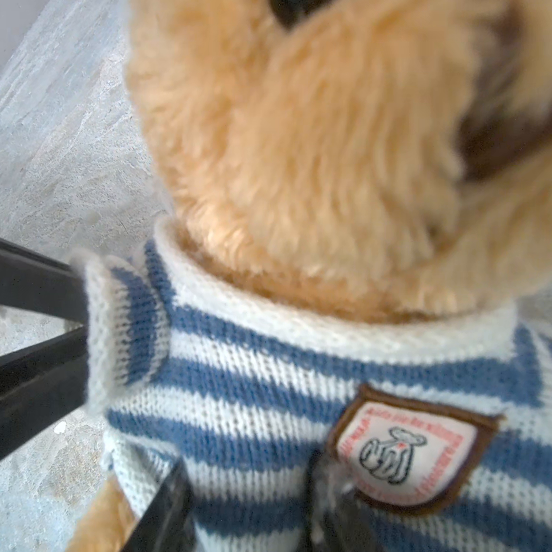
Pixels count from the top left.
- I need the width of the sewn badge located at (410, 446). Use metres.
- 0.036 metres.
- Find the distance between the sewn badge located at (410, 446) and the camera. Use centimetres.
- 8.1 centimetres.
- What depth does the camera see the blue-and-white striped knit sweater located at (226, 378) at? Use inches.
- 3.2 inches.
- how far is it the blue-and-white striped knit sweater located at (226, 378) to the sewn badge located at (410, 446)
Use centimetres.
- 4.9 centimetres.
